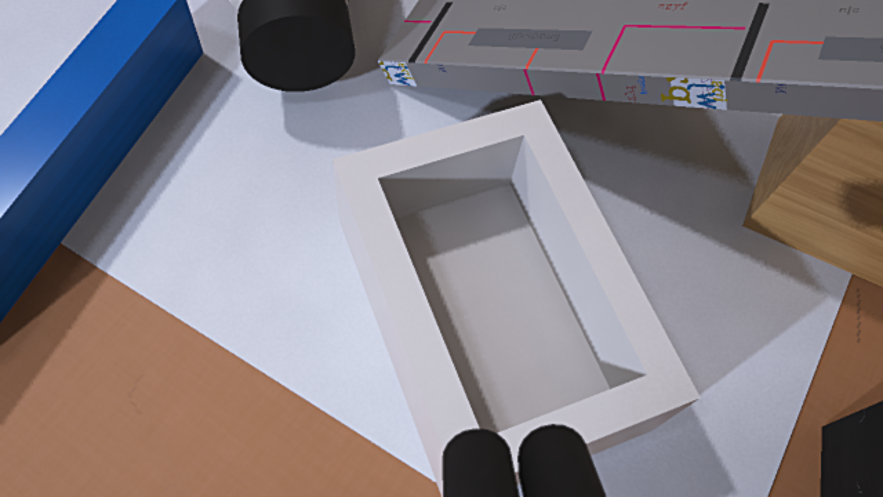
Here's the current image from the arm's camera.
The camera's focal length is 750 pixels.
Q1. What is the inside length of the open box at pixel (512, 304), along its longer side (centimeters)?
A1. 6.3

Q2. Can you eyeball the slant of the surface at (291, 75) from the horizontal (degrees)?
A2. 90

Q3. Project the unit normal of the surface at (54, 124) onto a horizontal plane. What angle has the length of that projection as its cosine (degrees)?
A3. 90

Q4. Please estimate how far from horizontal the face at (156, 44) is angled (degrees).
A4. 90

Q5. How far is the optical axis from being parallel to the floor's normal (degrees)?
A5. 26

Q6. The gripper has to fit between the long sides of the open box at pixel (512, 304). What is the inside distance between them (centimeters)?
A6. 3.7

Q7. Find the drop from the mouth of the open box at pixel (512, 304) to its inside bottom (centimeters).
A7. 2.3

